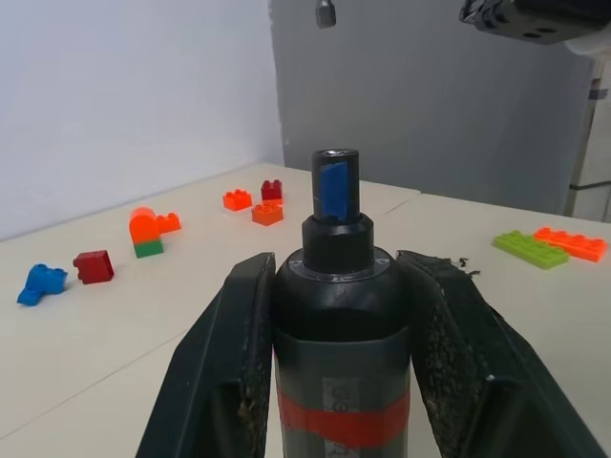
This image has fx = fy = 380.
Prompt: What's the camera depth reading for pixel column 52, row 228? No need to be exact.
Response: 567 mm.

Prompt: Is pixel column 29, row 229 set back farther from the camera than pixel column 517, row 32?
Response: Yes.

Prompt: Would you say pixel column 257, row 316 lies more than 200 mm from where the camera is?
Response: No.

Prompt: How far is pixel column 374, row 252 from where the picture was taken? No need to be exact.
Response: 90 mm.

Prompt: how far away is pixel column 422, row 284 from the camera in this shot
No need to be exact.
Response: 78 mm.

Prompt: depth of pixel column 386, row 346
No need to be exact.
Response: 78 mm.

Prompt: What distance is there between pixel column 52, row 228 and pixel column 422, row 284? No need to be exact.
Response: 638 mm.

